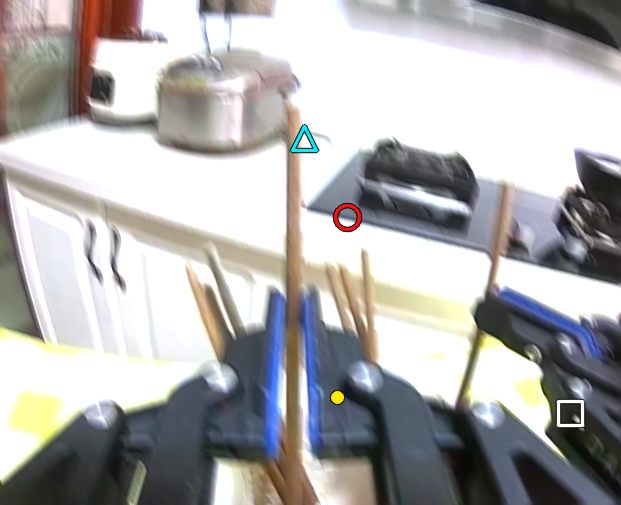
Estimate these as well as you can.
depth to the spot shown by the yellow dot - 8.3 cm
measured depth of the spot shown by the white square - 8.7 cm
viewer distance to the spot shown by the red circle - 57.4 cm
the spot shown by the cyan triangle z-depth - 97.9 cm
